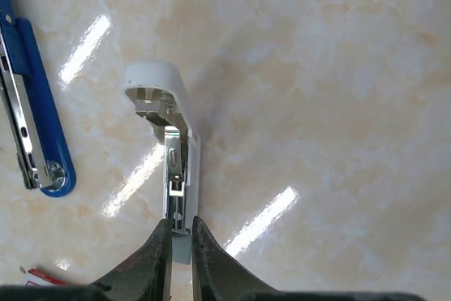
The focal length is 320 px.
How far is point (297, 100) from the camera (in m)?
0.24
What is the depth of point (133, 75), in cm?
15.0
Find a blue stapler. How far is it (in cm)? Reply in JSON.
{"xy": [8, 36], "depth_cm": 24.5}
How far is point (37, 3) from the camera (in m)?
0.26
